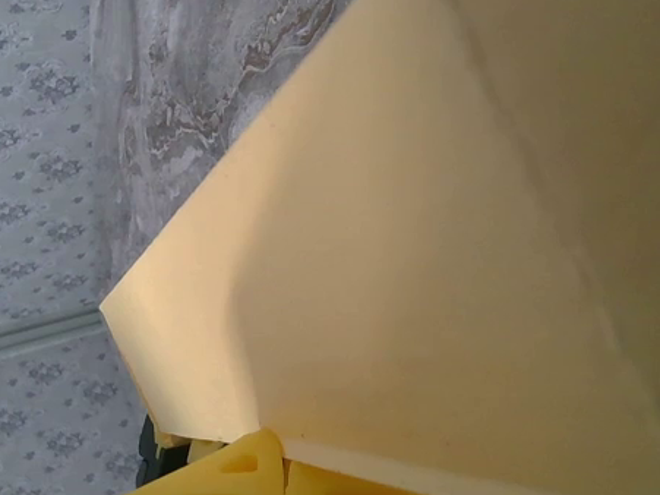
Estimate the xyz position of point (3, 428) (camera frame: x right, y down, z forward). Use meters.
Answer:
(-0.453, 0.252, 0.752)

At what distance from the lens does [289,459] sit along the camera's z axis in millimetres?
81

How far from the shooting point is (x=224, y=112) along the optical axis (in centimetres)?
30.7

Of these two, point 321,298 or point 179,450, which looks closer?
point 321,298

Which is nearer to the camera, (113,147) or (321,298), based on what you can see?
(321,298)

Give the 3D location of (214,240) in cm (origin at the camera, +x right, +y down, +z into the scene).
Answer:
(-1.9, -0.1, 9.4)

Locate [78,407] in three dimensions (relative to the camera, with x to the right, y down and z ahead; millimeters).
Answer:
(-366, 234, 801)

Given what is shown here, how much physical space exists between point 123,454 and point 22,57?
1.768 feet

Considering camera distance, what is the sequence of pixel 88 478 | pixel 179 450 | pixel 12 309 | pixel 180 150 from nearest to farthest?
pixel 179 450
pixel 180 150
pixel 88 478
pixel 12 309

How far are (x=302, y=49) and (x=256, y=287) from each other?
0.171m

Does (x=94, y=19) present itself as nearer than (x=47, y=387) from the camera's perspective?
Yes

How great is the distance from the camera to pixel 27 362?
81.9cm

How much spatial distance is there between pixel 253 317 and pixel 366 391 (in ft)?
0.086

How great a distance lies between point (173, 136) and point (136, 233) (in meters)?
0.178

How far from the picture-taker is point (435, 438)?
65 mm

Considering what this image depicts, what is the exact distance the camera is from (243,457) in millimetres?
82

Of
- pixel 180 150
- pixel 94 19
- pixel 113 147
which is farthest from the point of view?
pixel 113 147

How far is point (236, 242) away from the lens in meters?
0.088

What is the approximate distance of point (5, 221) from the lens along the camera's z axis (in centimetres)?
66.6

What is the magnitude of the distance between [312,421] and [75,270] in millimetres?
803

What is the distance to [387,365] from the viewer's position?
67mm

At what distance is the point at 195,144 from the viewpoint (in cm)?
35.6
